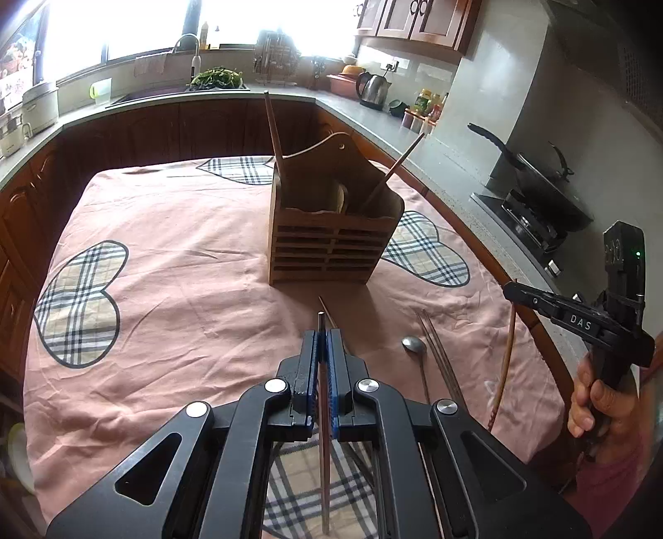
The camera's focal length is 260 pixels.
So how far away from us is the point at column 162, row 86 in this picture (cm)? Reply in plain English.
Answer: Looking through the camera, the point at column 162, row 86 is about 109.0 cm away.
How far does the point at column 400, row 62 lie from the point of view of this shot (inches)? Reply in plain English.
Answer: In this image, the depth of the point at column 400, row 62 is roughly 46.8 in.
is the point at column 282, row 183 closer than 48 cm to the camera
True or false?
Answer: True.
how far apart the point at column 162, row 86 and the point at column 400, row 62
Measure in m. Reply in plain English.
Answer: Straight-line distance, the point at column 162, row 86 to the point at column 400, row 62: 1.559 m.
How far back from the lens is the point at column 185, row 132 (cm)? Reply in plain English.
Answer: The depth of the point at column 185, row 132 is 103.3 cm.
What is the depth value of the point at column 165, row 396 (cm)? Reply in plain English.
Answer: The point at column 165, row 396 sits 20.3 cm from the camera.
